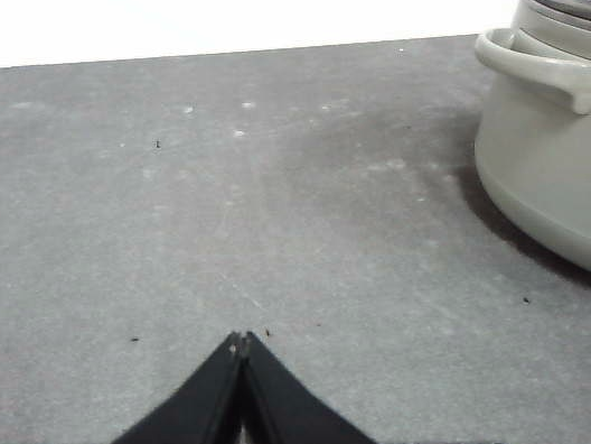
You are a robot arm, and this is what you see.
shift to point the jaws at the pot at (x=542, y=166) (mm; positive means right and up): (+164, +15)
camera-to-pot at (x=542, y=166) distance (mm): 279
